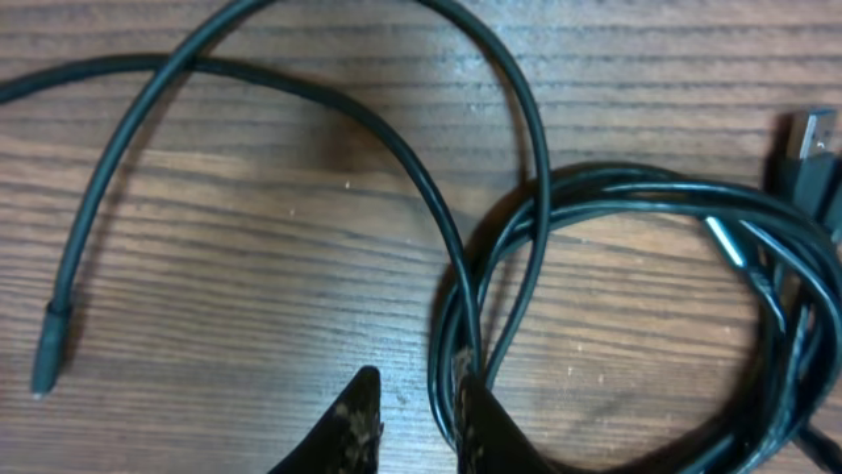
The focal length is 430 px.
The gap between the jaw tips and the connector at pixel (57, 317) is about 11.3 cm.
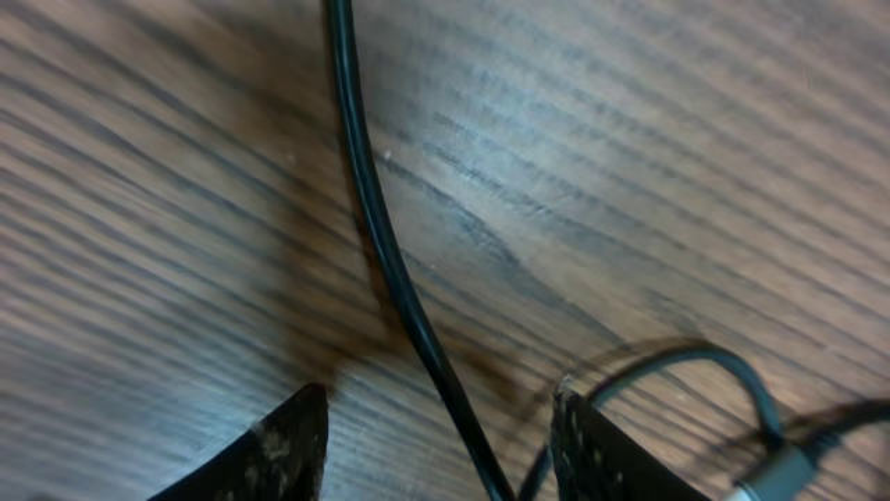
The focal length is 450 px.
The gap between the jaw tips and the grey-sleeved plug at pixel (780, 478) is about 10.8 cm.
